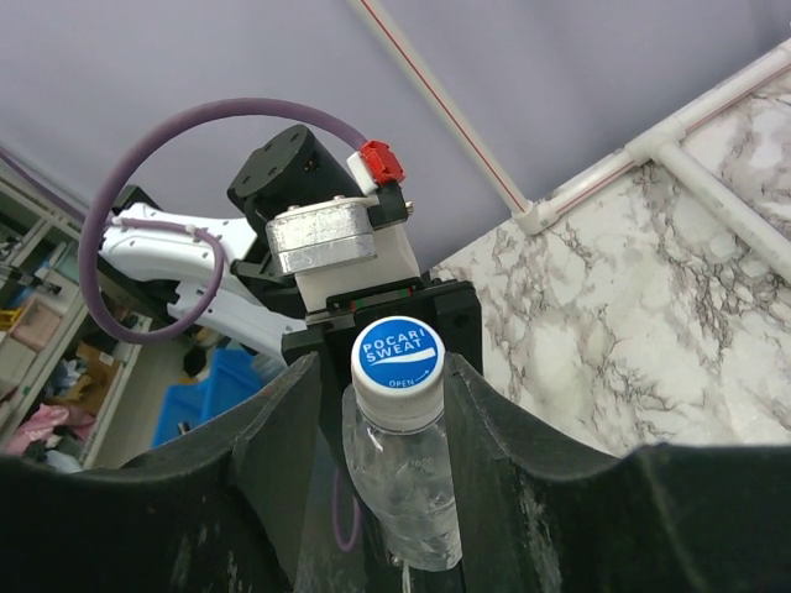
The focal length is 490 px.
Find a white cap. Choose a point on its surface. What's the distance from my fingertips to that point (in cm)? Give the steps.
Where the fingertips would meet: pixel (380, 363), depth ≈ 14.9 cm
White cap: pixel (397, 352), depth ≈ 14.8 cm
Ahead = object depth - fingertip depth = 14.8 - 14.9 = -0.1 cm
Right of the fingertips ≈ 0.5 cm
Down from the fingertips ≈ -0.3 cm
Straight-line distance = √(ahead² + right² + down²) = √((-0.1)² + 0.5² + (-0.3)²) = 0.6 cm
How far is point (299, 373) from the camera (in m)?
0.122
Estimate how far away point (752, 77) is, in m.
0.584
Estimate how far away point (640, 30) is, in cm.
63.2
